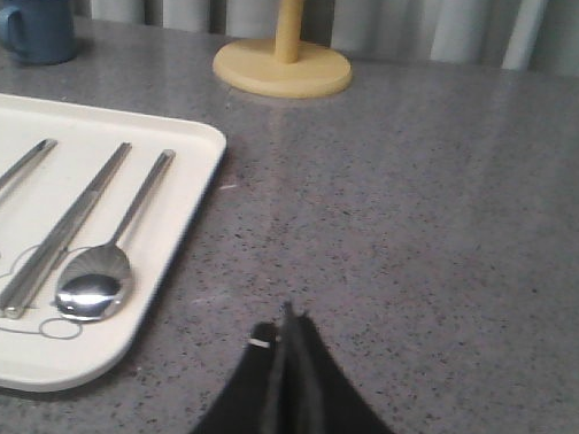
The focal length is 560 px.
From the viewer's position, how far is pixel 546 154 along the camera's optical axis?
1.626ft

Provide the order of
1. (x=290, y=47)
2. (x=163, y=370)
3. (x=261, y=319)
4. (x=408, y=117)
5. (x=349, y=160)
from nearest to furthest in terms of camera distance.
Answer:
(x=163, y=370) → (x=261, y=319) → (x=349, y=160) → (x=408, y=117) → (x=290, y=47)

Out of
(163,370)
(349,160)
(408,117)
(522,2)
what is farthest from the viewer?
(522,2)

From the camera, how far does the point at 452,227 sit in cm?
38.7

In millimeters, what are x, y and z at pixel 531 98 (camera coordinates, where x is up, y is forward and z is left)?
(126, 608, -256)

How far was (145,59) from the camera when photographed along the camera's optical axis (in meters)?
0.61

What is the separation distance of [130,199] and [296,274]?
13.0 centimetres

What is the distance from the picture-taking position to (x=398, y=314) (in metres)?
0.31

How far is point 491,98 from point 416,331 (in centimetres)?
37.7

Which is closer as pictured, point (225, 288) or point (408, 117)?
point (225, 288)

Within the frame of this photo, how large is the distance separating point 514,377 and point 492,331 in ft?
0.10

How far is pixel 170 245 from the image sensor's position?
340 millimetres

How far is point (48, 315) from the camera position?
0.938ft

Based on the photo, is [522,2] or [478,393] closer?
[478,393]

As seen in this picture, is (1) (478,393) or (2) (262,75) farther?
(2) (262,75)

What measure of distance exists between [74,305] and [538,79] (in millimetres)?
580

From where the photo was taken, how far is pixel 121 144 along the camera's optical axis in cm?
43.5

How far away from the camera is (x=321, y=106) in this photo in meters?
0.54

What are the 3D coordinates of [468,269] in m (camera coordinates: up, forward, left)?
(-0.032, 0.351, -0.109)

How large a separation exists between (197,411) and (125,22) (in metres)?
0.58

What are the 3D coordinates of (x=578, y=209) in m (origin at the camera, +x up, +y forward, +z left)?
(0.006, 0.422, -0.211)

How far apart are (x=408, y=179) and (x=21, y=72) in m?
0.38

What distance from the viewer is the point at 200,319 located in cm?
29.4
